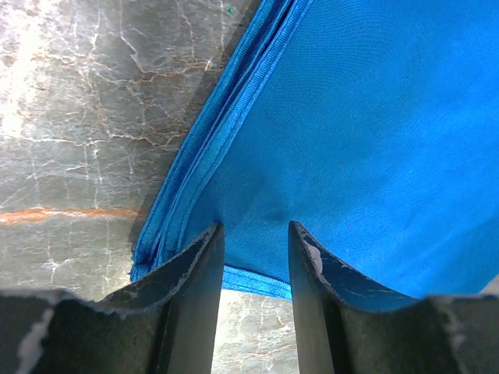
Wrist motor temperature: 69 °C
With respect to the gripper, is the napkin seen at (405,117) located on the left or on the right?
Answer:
right
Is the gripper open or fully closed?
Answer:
Open.
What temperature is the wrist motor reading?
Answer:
69 °C.
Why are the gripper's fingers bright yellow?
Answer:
The gripper's fingers are not yellow; they are black.
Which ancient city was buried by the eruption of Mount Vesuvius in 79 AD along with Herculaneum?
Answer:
Pompeii was buried along with Herculaneum by that eruption.
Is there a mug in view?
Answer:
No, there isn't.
